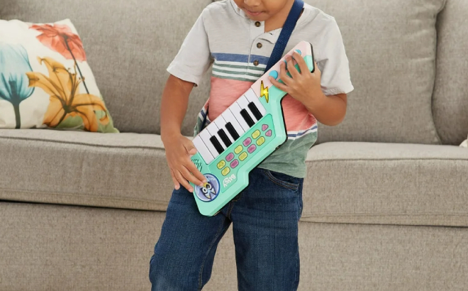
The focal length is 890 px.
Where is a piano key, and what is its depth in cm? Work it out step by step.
Location: (208, 143)
Edges: (202, 130), (215, 157)
Apparent span = √((215 − 202)² + (157 − 130)²) = 30 px
Real span ≈ 6.3 cm
Distance from the camera = focal length × real span / apparent span = 890 × 6.3 / 30 = 186.9 cm
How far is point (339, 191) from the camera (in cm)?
239.7
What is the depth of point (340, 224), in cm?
244.7
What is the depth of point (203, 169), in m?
1.858
